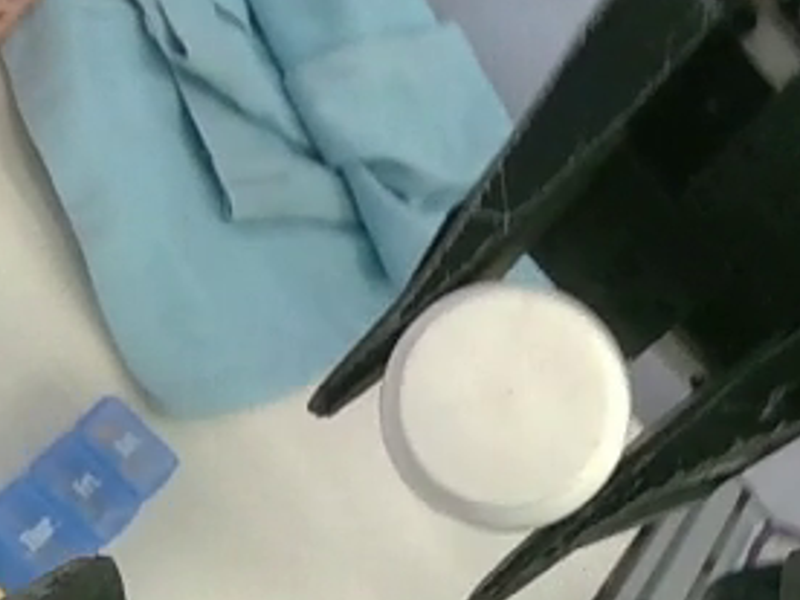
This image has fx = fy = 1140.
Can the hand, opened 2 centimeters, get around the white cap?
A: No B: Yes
A: No

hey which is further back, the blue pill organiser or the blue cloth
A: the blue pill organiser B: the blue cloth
B: the blue cloth

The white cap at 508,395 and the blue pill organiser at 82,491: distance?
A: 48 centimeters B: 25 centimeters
B: 25 centimeters

